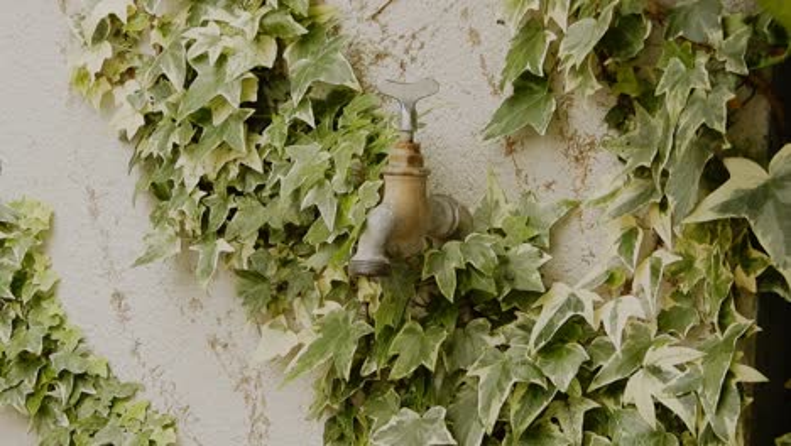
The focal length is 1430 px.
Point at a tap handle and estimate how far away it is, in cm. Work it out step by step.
Location: (409, 102)
Edges: (404, 139), (411, 83)
Apparent span = sqrt((411 - 404)**2 + (139 - 83)**2) = 56 px
Real span ~ 3.6 cm
Depth = focal length * real span / apparent span = 1430 * 3.6 / 56 = 91.9 cm
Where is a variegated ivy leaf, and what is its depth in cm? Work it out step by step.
Location: (719, 365)
Edges: (707, 418), (730, 325)
Apparent span = sqrt((730 - 707)**2 + (418 - 325)**2) = 96 px
Real span ~ 5.6 cm
Depth = focal length * real span / apparent span = 1430 * 5.6 / 96 = 83.4 cm
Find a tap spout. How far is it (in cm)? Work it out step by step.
Location: (374, 244)
Edges: (365, 276), (386, 203)
Apparent span = sqrt((386 - 365)**2 + (276 - 203)**2) = 76 px
Real span ~ 4.6 cm
Depth = focal length * real span / apparent span = 1430 * 4.6 / 76 = 86.6 cm
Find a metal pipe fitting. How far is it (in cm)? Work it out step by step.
Location: (406, 198)
Edges: (386, 274), (421, 81)
Apparent span = sqrt((421 - 386)**2 + (274 - 81)**2) = 196 px
Real span ~ 12.1 cm
Depth = focal length * real span / apparent span = 1430 * 12.1 / 196 = 88.3 cm
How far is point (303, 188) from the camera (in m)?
0.958
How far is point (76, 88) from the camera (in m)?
1.152
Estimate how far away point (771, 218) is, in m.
0.802
